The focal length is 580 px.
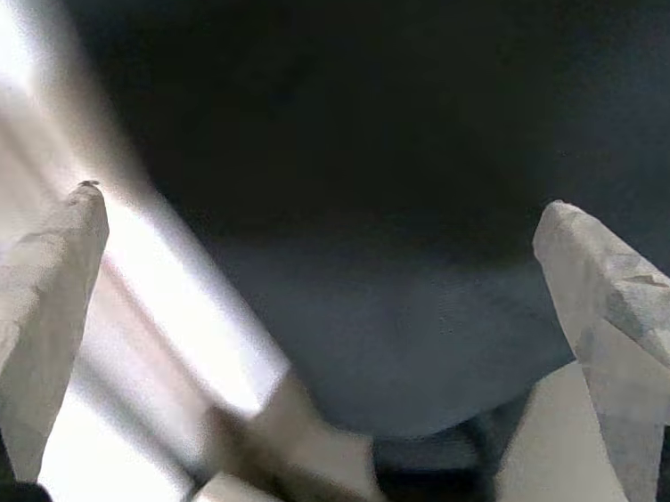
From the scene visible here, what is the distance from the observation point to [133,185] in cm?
16.8

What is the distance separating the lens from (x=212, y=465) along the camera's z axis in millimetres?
235

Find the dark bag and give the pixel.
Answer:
(411,146)

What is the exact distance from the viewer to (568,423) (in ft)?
0.87

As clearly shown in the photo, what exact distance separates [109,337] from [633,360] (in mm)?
148

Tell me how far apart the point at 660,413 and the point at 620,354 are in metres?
0.01

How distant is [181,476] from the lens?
8.75 inches

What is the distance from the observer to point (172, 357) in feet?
0.67

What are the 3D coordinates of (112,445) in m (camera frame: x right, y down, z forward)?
(-0.076, 0.067, 0.190)

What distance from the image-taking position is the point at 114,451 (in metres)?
0.19

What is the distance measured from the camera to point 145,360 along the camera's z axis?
194 millimetres

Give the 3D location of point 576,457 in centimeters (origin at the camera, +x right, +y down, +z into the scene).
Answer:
(10.2, 8.9, 25.8)

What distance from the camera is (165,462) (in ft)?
0.70
